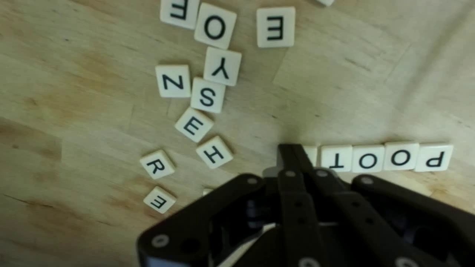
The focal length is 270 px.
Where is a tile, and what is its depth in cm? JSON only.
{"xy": [276, 17], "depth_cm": 13.3}
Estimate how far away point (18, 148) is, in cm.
19.6
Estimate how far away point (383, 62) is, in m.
0.142
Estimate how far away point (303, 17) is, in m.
0.136
